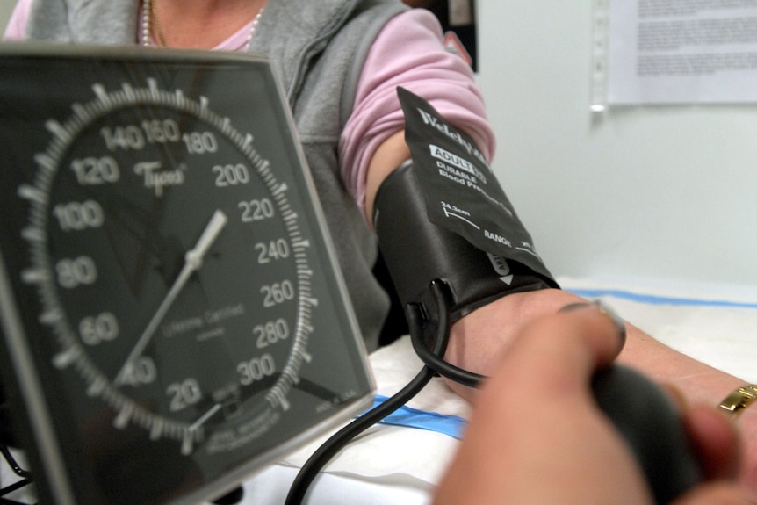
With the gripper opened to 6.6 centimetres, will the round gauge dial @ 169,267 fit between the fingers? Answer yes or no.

no

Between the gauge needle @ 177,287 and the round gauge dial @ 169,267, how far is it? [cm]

around 0.9 centimetres

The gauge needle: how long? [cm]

around 8.1 centimetres

